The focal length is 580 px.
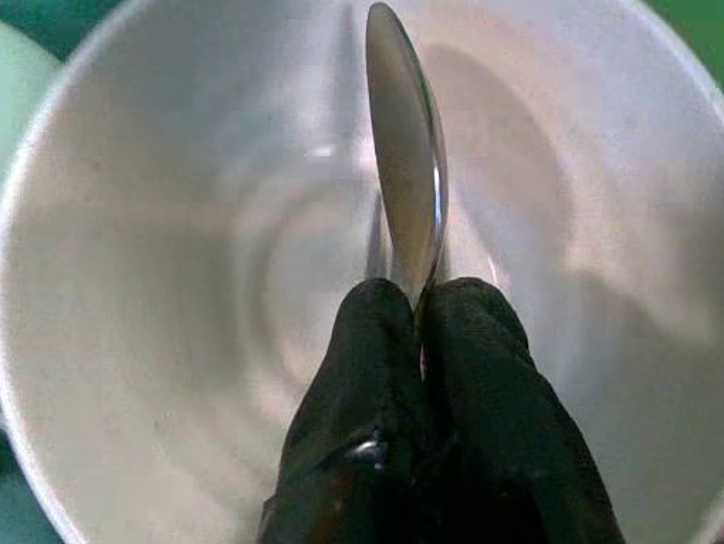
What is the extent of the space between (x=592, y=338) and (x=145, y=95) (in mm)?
113

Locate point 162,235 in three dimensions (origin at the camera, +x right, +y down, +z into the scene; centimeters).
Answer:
(-4.7, -0.9, 13.7)

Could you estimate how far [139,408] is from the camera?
125 millimetres

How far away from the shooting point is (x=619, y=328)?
129 millimetres

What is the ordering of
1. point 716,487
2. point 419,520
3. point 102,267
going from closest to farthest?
point 419,520 → point 716,487 → point 102,267

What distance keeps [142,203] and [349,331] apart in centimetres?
7.5

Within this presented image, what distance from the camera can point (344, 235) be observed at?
0.158 metres

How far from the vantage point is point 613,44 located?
10.9 centimetres

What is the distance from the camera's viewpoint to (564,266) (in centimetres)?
13.9

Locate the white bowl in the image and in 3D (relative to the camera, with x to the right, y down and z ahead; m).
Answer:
[659, 185], at (0.061, -0.018, 0.117)

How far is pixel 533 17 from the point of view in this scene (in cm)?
11.5

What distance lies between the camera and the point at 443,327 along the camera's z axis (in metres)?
0.079

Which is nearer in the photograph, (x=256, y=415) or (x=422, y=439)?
(x=422, y=439)

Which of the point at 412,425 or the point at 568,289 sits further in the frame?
the point at 568,289

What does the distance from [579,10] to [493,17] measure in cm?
1.8

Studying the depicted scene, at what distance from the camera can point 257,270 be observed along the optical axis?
156mm

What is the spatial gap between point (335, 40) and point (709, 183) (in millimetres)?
83

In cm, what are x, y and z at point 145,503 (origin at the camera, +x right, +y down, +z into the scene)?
(-4.2, 4.5, 11.3)

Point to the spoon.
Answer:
[406,158]
